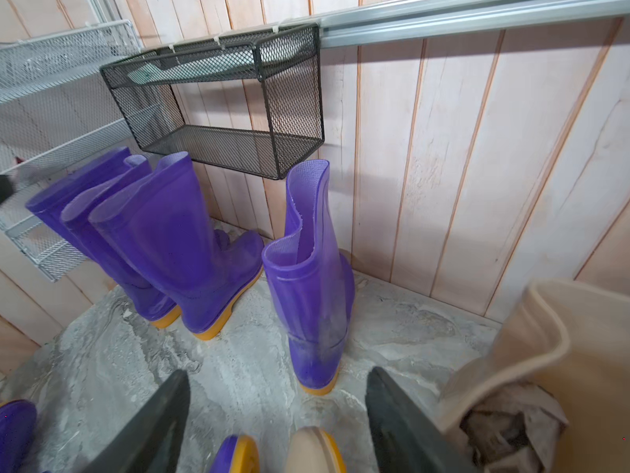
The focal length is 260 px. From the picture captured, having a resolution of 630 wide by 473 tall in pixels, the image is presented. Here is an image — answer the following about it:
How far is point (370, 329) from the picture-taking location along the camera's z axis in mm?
449

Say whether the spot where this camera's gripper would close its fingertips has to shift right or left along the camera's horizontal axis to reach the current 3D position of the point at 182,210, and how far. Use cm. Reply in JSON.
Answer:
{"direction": "left", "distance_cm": 17.7}

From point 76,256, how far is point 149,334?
18.5cm

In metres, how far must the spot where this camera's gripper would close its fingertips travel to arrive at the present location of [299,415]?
0.33

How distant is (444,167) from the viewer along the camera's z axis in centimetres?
38.2

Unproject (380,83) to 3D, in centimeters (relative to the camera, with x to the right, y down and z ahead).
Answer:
(8.3, -18.7, 35.8)

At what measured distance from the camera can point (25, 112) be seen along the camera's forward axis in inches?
15.69

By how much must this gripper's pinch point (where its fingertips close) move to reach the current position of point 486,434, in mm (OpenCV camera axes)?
(114, 62, 82)

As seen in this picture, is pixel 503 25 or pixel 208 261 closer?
pixel 503 25

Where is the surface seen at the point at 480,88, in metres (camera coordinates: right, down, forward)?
(0.180, -0.153, 0.318)

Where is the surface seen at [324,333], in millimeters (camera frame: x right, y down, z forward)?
(7, 91, 272)

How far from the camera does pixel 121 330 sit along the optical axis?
482 millimetres

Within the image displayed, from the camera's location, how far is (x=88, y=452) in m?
0.34

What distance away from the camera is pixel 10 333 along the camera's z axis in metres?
0.46

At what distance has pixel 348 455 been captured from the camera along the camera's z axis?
33.4 cm

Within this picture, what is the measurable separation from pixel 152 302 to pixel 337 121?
1.393ft

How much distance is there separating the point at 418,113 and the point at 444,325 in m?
0.30

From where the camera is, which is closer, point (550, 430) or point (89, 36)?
point (550, 430)

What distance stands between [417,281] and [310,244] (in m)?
0.36

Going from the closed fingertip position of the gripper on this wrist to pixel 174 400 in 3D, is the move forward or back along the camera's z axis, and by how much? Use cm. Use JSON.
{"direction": "back", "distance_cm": 1.8}

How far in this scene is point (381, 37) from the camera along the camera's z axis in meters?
0.29

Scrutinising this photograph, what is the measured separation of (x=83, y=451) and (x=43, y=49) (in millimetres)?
568

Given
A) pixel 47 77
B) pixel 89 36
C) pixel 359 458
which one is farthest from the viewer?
pixel 89 36

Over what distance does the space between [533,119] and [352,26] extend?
21.5 centimetres

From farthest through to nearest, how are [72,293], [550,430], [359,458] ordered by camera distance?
[72,293]
[359,458]
[550,430]

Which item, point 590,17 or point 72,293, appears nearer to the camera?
point 590,17

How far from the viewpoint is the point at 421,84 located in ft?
1.11
